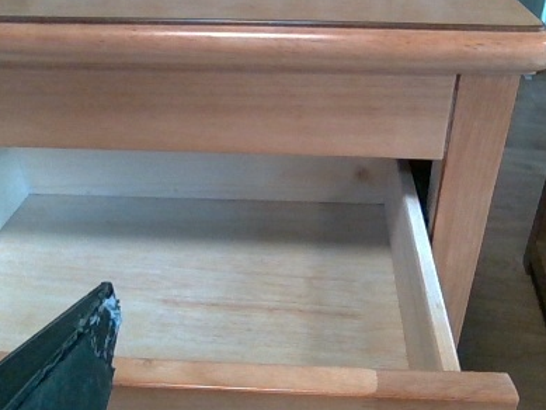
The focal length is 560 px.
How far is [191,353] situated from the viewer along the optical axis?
385mm

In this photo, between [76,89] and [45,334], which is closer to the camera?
[45,334]

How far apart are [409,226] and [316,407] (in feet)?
0.58

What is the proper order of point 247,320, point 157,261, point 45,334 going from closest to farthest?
1. point 45,334
2. point 247,320
3. point 157,261

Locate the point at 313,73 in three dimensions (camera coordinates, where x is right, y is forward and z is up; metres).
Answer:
(0.025, 0.334, 0.080)

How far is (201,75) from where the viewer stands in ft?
1.11

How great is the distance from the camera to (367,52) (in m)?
0.31

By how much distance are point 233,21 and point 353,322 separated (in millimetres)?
221

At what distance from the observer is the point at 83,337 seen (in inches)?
3.38

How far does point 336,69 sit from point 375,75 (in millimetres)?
25

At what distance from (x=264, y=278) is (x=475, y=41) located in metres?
0.23

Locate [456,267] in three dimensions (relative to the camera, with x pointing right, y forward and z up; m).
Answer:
(0.139, 0.421, -0.047)

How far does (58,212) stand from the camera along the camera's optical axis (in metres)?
0.52

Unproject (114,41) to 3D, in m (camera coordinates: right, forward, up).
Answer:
(-0.092, 0.321, 0.095)

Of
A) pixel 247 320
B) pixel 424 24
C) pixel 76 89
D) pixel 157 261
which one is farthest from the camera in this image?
pixel 157 261

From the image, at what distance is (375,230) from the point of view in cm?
48.4

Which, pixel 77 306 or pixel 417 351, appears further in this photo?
pixel 417 351

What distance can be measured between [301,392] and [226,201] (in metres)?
0.31

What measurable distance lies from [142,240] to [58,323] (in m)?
0.40

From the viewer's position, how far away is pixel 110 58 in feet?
1.08

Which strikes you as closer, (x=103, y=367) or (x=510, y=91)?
(x=103, y=367)

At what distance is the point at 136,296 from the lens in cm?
43.0

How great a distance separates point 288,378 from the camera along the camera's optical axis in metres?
0.23
